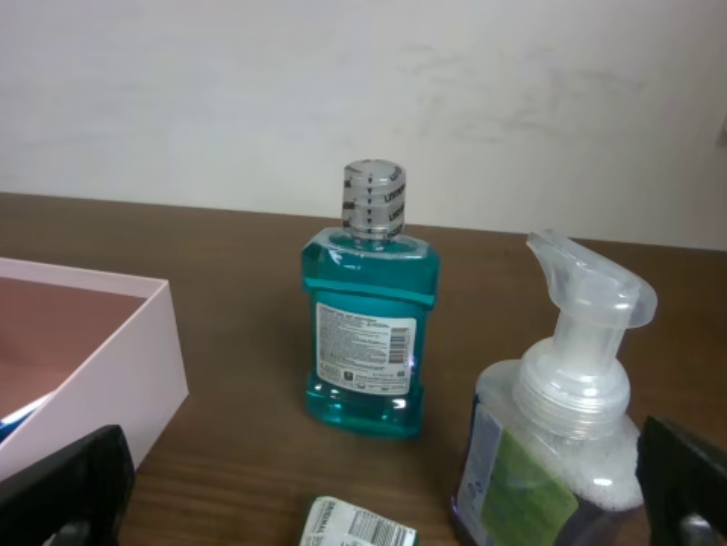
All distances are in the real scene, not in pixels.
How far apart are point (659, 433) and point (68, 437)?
237 millimetres

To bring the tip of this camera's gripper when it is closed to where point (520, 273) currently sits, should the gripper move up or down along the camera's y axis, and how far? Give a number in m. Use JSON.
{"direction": "up", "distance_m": 0.034}

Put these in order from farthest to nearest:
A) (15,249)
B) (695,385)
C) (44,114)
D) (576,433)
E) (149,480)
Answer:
(44,114), (15,249), (695,385), (149,480), (576,433)

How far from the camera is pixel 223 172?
62.2 centimetres

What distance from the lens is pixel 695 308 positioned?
1.577ft

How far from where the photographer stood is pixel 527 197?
59.8 centimetres

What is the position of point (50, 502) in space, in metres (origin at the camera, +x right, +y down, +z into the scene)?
(-0.044, 0.032, 0.068)

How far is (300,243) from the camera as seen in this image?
569mm

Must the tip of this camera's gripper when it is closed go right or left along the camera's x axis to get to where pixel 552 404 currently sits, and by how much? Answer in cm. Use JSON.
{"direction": "right", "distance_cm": 7.1}

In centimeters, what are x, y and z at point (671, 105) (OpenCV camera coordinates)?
(33.5, -18.2, 52.6)

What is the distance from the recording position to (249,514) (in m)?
0.270

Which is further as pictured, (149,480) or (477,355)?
(477,355)

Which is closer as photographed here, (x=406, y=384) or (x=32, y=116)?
(x=406, y=384)

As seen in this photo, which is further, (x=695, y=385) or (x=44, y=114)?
(x=44, y=114)

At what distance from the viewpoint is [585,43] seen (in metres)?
0.507

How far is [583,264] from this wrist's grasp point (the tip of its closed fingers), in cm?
11.8

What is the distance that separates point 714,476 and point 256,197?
2.000 ft

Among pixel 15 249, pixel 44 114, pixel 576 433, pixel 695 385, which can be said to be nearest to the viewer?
pixel 576 433

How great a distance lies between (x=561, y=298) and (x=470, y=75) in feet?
1.388

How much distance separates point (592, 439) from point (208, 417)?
0.243 metres

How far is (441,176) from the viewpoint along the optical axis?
0.596m

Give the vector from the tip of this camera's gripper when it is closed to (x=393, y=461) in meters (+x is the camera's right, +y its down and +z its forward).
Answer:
(0.018, 0.083, 0.211)

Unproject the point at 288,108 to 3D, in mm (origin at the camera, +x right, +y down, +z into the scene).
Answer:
(-87, -192, 574)

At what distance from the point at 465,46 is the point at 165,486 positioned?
0.489 m

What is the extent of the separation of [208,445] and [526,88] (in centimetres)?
47.3

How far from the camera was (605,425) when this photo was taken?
0.605 feet

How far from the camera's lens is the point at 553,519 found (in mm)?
192
